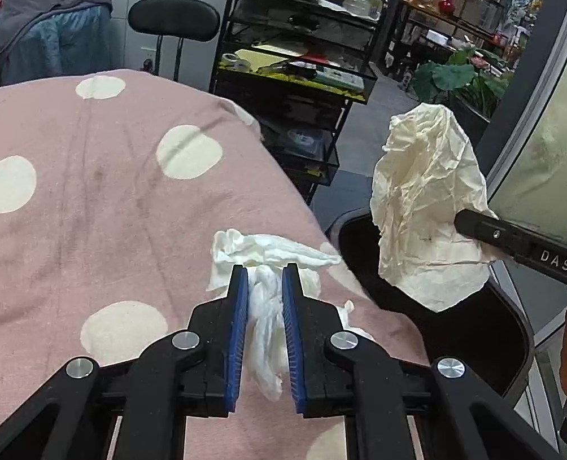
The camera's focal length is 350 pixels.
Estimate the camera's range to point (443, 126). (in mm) 205
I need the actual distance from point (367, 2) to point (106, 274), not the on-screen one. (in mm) 767
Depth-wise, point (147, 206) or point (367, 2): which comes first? point (147, 206)
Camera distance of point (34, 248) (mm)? 242
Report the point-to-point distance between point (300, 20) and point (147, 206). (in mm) 589
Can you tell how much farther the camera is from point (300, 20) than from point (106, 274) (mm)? 397
